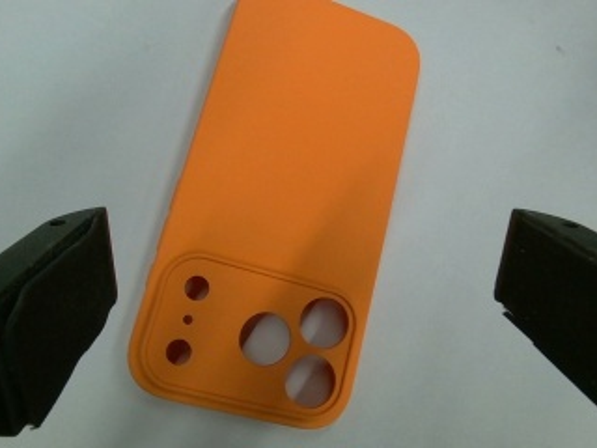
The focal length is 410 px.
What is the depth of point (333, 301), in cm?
14.2
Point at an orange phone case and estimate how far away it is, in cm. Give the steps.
Pixel: (286, 204)
Edge pixels: (178, 185), (385, 229)
Apparent size = √((385 − 178)² + (229 − 185)²) = 212 px
Actual size ≈ 7.5 cm
Depth = focal length × actual size / apparent size = 410 × 7.5 / 212 = 14.5 cm
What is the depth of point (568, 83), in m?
0.19
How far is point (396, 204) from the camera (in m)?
0.16
